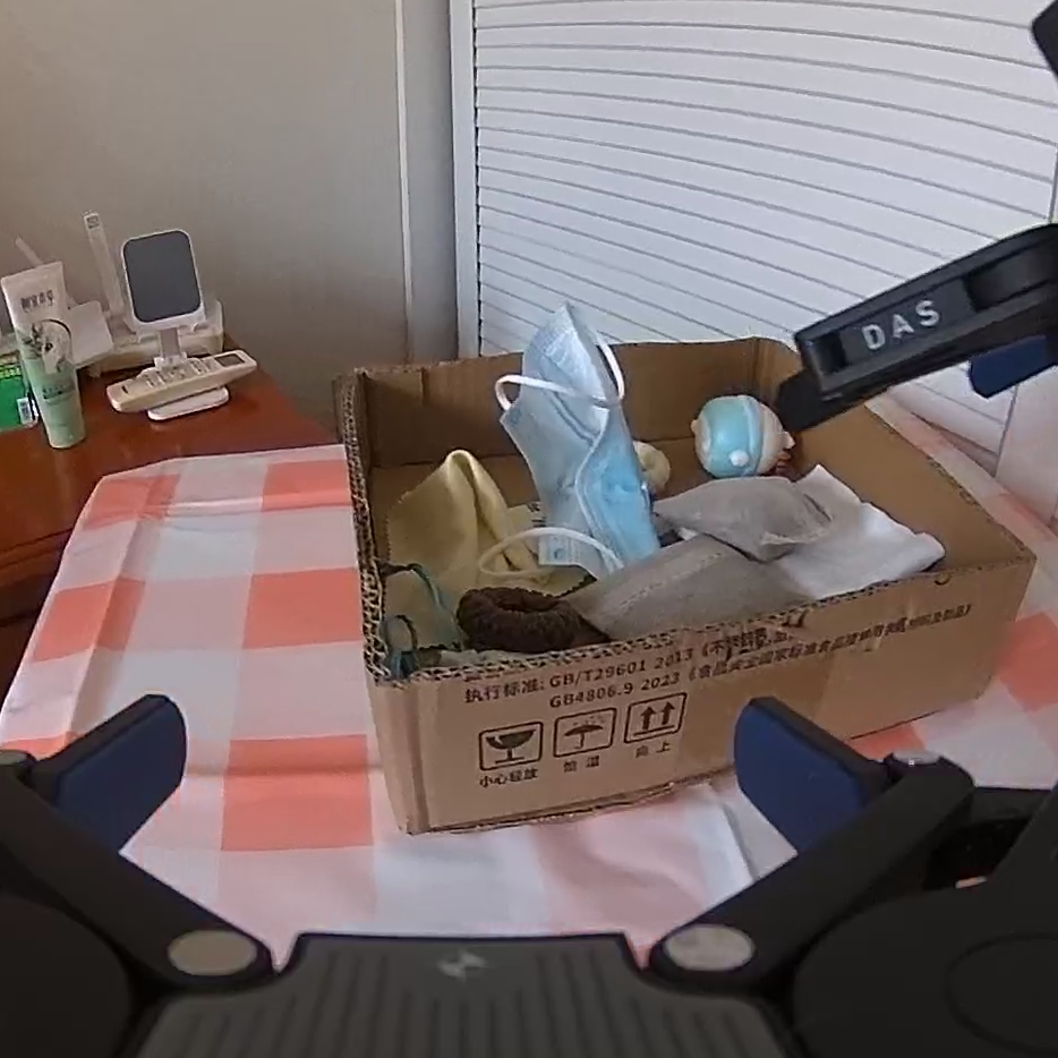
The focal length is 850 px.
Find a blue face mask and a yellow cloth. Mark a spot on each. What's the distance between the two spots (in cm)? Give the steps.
Blue face mask: at (568, 425), depth ~ 38.1 cm
Yellow cloth: at (454, 512), depth ~ 37.6 cm
Difference across the image ~ 6.5 cm
Depth difference = 38.1 - 37.6 = 0.5 cm
Distance = sqrt(difference across the image**2 + depth difference**2) = sqrt(6.5**2 + 0.5**2) = 6.5 cm
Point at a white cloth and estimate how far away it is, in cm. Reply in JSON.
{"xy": [863, 547], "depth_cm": 35.3}
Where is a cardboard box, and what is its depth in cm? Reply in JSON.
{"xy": [617, 722], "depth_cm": 26.2}
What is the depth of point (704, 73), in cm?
63.6
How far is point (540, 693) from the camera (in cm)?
24.8
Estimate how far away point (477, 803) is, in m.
0.272
